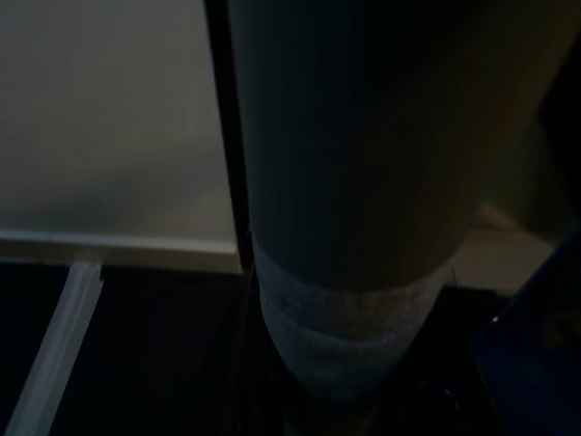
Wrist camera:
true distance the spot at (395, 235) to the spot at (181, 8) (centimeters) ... 44.7
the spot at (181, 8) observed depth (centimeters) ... 43.0
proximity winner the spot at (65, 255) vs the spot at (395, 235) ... spot at (395, 235)
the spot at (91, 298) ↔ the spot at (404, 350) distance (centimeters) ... 88.3
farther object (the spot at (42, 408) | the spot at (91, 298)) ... spot at (91, 298)
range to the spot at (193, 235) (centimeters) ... 79.8
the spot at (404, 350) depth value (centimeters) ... 6.5
